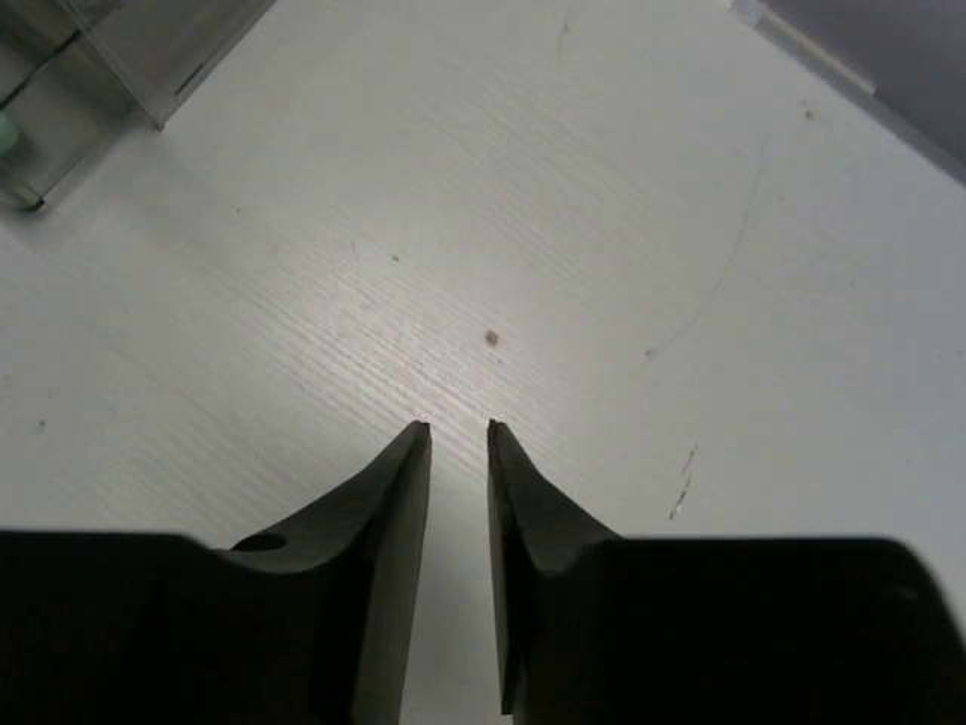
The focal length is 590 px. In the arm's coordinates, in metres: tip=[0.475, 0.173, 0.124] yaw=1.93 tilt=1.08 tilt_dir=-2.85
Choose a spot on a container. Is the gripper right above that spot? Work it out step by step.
Container: at (106, 77)
Where the gripper would land: (437, 455)
Offset right in the picture ≈ -0.140 m
Offset up in the picture ≈ 0.150 m
Picture right, in the arm's axes = (cos(yaw), sin(yaw)) = (cos(1.93), sin(1.93)) = (-0.352, 0.936)
Picture up, in the arm's axes = (-sin(yaw), cos(yaw)) = (-0.936, -0.352)
Move = offset right × picture right + offset up × picture up = -0.140 × (-0.352, 0.936) + 0.150 × (-0.936, -0.352) = (-0.091, -0.184) m
Target = tip + move = (0.475, 0.173) + (-0.091, -0.184) = (0.384, -0.011) m
Distance to move = √((-0.091)² + (-0.184)²) = 0.205 m
Lined up (within 0.02 m)? 0.205 ≥ 0.02, so no
